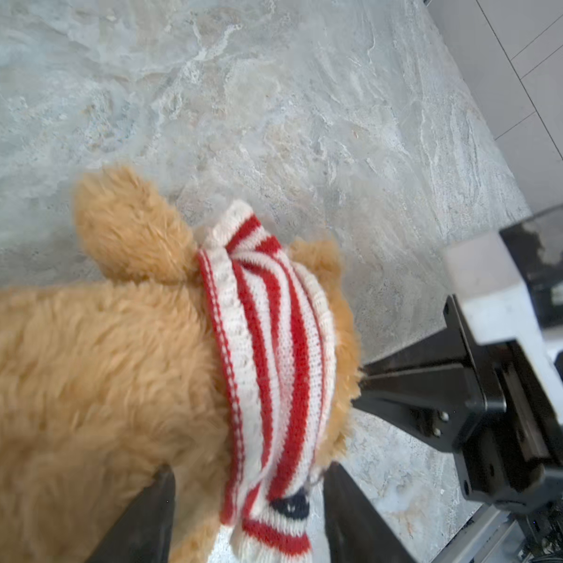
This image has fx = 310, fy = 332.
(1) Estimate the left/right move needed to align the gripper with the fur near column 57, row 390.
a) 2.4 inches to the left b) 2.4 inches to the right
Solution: a
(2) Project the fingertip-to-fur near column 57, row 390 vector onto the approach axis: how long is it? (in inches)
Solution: 0.7 inches
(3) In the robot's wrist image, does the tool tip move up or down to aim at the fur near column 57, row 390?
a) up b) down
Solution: a
